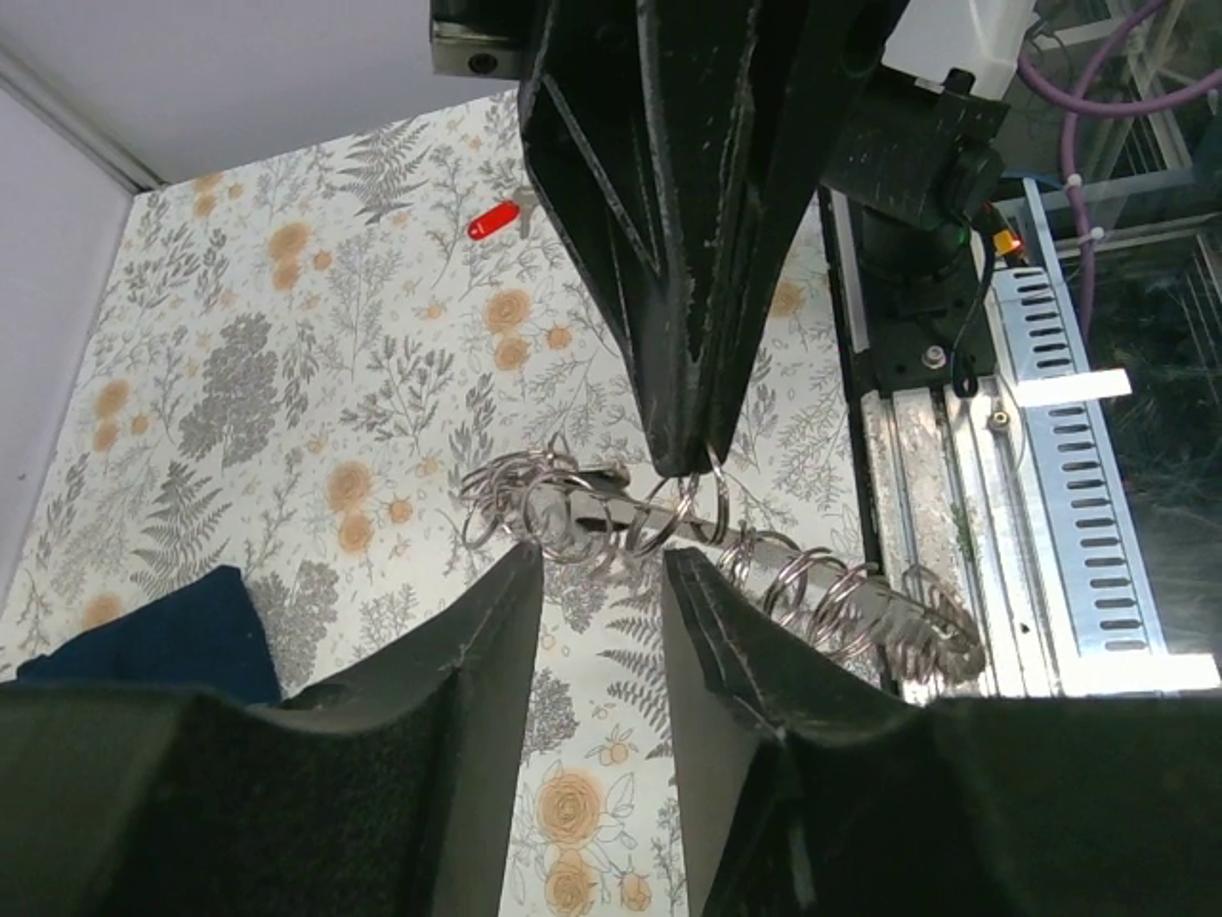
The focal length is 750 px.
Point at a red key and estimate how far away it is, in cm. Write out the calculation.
Position in the image: (503, 214)
Opposite edges: (470, 234), (516, 206)
Size in pixels = sqrt((516 - 470)**2 + (234 - 206)**2) = 54 px
Actual size ~ 4.5 cm
Depth = focal length * actual size / size in pixels = 750 * 4.5 / 54 = 62.5 cm
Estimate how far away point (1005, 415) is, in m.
0.433
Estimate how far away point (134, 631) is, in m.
0.520
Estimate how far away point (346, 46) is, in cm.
69.3
